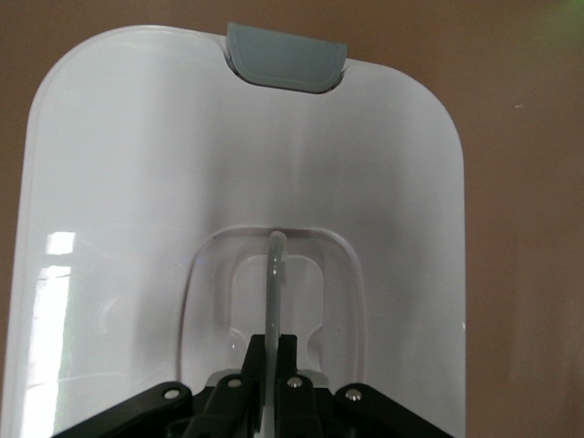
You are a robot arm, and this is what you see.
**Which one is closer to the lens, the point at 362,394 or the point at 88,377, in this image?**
the point at 362,394

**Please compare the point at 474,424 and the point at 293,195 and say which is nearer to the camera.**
the point at 293,195

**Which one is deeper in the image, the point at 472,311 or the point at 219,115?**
the point at 472,311

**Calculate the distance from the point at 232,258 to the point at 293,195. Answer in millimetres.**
about 51 mm

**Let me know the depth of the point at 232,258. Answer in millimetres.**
about 202 mm

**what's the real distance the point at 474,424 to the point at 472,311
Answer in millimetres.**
about 129 mm

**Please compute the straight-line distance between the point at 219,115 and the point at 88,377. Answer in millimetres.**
about 151 mm

